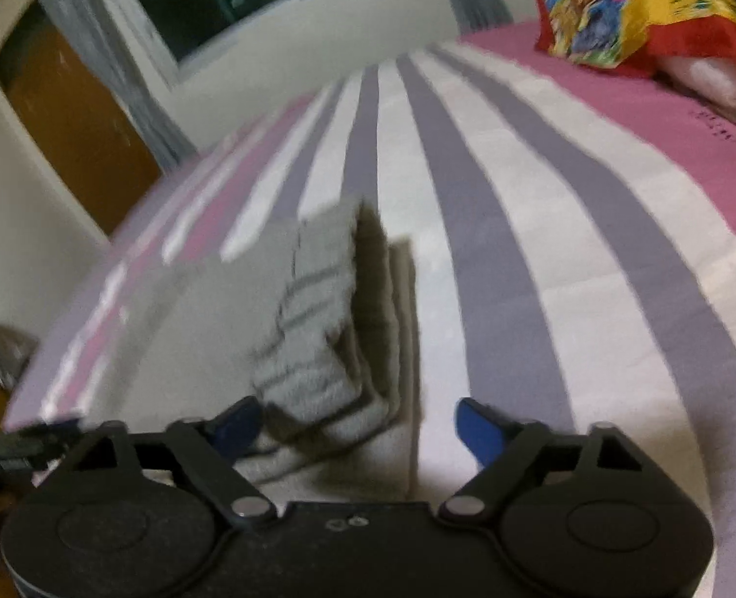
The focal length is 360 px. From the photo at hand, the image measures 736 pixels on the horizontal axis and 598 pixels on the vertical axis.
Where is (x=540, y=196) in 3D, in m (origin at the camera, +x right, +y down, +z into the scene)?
(0.132, -0.079, 0.245)

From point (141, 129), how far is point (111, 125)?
0.227 m

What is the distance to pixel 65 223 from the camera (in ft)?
5.382

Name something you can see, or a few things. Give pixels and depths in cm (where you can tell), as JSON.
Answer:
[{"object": "dark window", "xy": [222, 15]}, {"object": "brown wooden door", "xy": [76, 128], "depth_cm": 139.3}, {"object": "striped bedsheet", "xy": [539, 240], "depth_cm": 21.6}, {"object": "white pillow", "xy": [720, 78]}, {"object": "gray curtain", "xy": [124, 84], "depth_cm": 129.5}]

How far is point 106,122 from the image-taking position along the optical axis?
1.443 meters

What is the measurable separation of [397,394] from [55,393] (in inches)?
23.03

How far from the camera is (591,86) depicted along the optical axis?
1.160 ft

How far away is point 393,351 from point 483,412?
78mm

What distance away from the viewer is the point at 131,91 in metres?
1.344

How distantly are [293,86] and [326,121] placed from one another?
4.037 ft

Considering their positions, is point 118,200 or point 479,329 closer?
point 479,329

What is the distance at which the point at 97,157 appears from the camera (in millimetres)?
1554

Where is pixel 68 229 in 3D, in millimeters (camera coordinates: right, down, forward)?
(-1909, -468, 1664)

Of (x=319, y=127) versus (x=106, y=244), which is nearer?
(x=319, y=127)

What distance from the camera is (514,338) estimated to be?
0.586 feet

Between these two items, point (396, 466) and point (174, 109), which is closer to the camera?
point (396, 466)

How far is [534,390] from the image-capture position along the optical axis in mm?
155

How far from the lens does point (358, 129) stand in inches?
20.03
